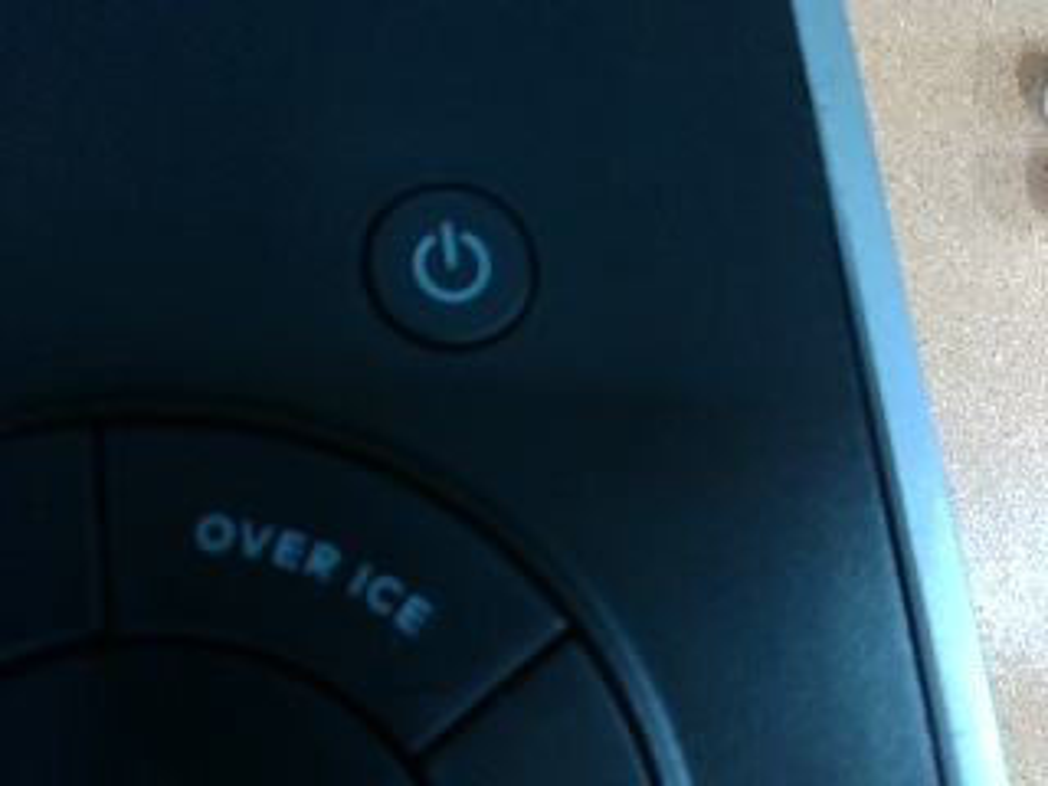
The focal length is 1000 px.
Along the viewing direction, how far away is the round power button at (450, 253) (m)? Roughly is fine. 0.07m.
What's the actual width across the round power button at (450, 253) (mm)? 12mm.
